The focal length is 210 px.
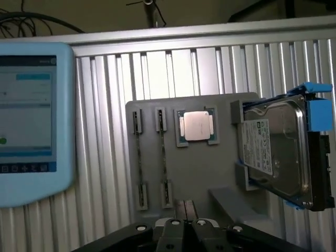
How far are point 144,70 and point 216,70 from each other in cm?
11.4

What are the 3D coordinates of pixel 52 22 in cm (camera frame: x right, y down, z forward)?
(-67.7, -62.4, 120.6)

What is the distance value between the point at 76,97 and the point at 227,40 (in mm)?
256

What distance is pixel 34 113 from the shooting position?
288 millimetres

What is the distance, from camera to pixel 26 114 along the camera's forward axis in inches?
11.32

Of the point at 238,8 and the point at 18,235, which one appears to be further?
the point at 238,8

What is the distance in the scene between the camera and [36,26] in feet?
3.944

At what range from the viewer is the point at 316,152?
172 millimetres

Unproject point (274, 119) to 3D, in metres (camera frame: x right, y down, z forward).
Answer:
(0.110, -0.009, 0.211)

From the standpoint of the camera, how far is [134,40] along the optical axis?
328mm

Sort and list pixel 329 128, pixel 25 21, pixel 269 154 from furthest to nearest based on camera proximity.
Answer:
pixel 25 21 > pixel 269 154 > pixel 329 128

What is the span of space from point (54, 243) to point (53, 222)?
0.031 m

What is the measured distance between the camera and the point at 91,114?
0.323 metres

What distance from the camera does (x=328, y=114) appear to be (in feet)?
0.553

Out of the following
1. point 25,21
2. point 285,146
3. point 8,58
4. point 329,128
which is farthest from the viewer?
point 25,21

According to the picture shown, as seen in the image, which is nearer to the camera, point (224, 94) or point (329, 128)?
point (329, 128)

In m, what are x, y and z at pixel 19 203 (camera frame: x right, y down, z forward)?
(-0.201, 0.102, 0.277)

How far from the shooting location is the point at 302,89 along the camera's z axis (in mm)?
177

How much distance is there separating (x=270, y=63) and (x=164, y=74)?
0.174 m

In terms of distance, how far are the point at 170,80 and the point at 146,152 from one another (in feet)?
0.391

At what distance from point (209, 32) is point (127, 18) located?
3.419ft

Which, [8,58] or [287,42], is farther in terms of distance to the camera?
[287,42]

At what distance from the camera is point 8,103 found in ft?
0.943
